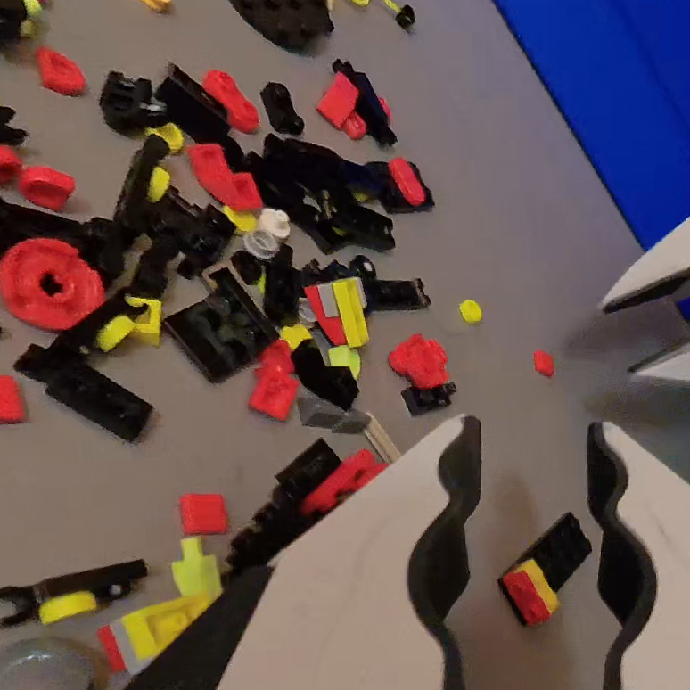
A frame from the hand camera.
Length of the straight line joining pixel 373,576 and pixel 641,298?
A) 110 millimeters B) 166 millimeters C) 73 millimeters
B
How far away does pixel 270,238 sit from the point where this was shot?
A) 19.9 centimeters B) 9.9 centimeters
A
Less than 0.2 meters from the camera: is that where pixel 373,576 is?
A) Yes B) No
A
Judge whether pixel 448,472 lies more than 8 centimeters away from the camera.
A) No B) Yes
B
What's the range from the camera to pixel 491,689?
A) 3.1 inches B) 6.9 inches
B
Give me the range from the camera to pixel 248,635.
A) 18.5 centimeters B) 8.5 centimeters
B
